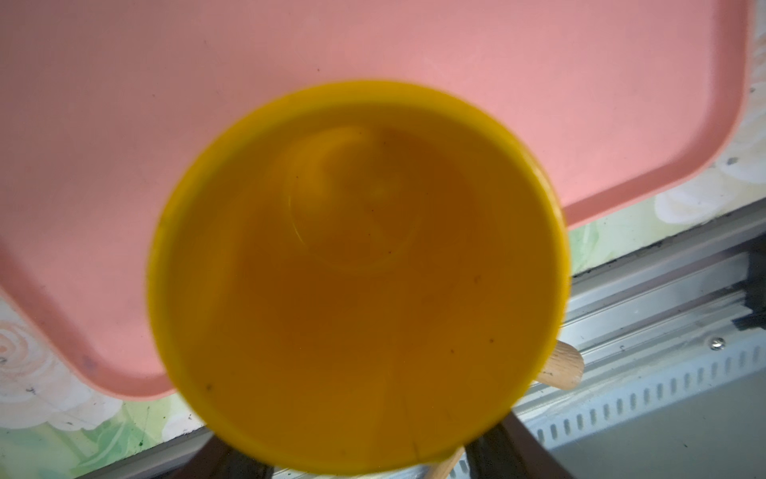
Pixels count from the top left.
> The gripper tips — how far from the pink tray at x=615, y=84, in metres? Format: JSON
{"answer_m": 0.18}
